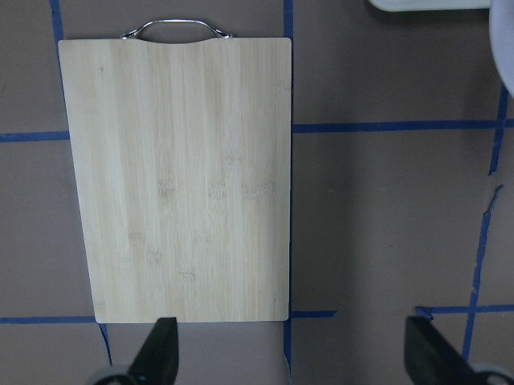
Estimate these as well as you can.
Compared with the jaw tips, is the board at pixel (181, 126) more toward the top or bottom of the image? top
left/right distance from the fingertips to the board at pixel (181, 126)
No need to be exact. 10 centimeters to the left
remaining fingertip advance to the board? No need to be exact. 26 centimeters
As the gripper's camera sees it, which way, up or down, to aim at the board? up
